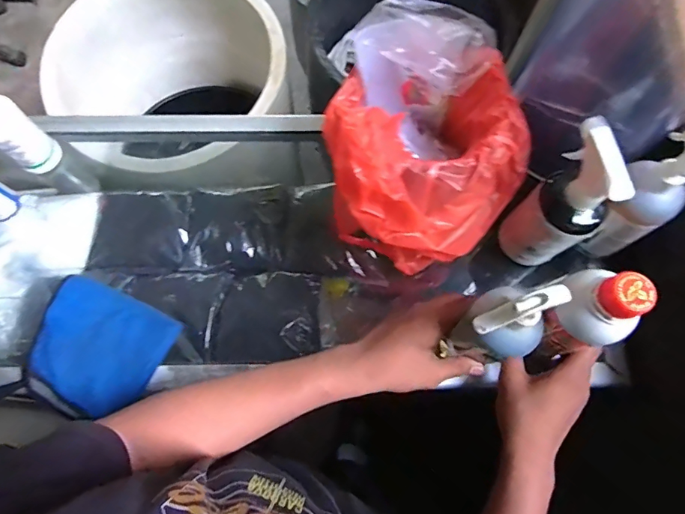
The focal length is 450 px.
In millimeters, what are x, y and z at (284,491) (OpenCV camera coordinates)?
(-49, 199, 379)

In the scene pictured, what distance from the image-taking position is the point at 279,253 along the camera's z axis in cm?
78.3

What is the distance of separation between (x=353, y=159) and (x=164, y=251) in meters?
0.473

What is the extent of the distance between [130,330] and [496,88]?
491 millimetres

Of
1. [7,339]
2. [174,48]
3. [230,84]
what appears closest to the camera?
[7,339]

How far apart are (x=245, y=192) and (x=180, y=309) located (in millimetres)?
229

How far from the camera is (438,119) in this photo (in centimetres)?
56.9

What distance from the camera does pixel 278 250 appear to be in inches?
30.84

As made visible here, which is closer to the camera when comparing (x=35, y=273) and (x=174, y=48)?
(x=35, y=273)

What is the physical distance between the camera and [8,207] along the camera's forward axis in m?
0.564

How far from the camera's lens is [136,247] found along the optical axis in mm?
764

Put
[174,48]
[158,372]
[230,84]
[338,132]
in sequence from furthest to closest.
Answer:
[230,84]
[174,48]
[158,372]
[338,132]

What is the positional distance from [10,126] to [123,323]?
27.1 cm

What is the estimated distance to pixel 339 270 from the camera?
772 mm

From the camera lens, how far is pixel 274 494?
1.202 ft

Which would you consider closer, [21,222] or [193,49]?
[21,222]

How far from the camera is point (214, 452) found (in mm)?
408

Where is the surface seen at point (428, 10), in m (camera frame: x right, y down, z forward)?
(0.072, -0.206, 0.373)

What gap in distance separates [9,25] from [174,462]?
2.329 metres

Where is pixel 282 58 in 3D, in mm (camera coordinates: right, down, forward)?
(-122, -400, 900)

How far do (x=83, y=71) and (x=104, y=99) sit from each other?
9.1 cm

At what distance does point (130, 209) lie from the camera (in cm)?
77.5

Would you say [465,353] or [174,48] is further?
[174,48]
